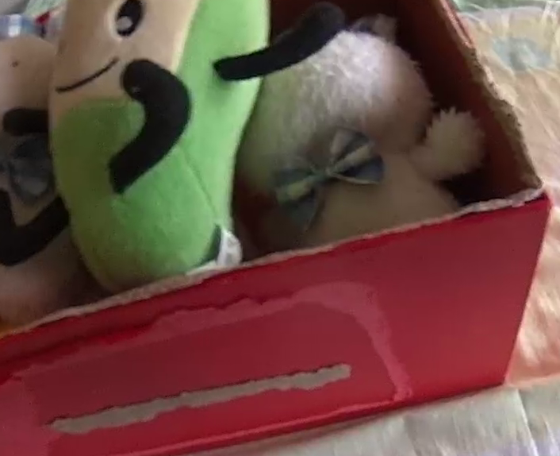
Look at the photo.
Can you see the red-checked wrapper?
No

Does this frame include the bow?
Yes

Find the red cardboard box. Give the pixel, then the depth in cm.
(226, 386), 20.0 cm

